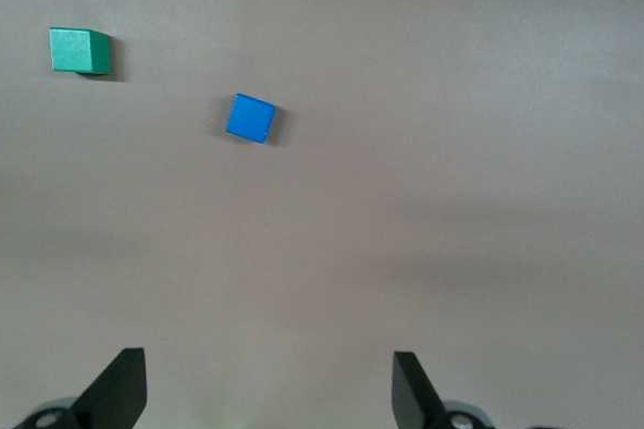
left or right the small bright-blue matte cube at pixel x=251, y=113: Left
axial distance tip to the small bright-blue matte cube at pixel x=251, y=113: 37 cm
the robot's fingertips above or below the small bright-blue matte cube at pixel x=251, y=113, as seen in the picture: Below
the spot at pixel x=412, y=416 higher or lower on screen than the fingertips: Lower
